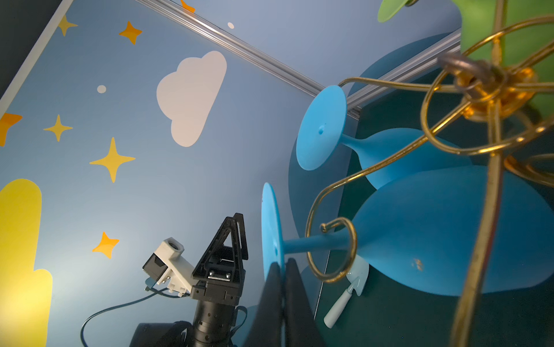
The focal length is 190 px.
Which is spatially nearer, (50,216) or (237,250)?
(237,250)

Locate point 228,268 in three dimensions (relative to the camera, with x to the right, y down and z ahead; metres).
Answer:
(-0.068, 0.138, 0.262)

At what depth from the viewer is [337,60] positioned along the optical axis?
0.578 metres

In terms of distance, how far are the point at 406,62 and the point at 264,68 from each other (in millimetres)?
424

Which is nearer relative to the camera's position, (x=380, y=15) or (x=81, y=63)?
(x=380, y=15)

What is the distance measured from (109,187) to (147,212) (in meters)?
0.112

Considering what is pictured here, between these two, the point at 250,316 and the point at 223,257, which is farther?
the point at 250,316

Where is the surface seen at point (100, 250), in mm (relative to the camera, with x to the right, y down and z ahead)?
(-466, 224, 506)

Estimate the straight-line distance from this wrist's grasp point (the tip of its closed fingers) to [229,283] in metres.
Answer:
0.194

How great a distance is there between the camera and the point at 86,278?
49.4 cm

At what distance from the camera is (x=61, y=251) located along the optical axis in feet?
1.583

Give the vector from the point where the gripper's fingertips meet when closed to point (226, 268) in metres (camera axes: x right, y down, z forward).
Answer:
(-0.069, 0.087, 0.167)

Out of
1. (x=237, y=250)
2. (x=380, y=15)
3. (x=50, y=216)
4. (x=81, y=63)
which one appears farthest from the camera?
(x=81, y=63)

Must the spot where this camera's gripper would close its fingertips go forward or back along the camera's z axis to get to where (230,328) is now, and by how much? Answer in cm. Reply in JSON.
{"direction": "forward", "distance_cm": 18.8}

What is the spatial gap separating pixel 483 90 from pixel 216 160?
1.987 ft

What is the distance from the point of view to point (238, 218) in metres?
0.281

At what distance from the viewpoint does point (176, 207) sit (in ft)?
1.870

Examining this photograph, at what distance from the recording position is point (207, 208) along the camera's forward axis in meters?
0.596

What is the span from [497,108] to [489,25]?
120mm

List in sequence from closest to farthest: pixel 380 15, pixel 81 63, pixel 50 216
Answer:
pixel 380 15
pixel 50 216
pixel 81 63

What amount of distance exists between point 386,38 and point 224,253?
550 millimetres

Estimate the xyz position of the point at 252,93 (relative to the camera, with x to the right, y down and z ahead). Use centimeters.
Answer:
(-9.0, -21.1, 66.8)

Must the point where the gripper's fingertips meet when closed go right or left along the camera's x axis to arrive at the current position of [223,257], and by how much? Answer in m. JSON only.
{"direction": "left", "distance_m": 0.078}

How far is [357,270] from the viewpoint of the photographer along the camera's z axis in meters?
0.491

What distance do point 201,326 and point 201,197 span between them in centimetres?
36.8

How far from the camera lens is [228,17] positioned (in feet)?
1.854

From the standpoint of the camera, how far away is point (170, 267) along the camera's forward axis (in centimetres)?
27.5
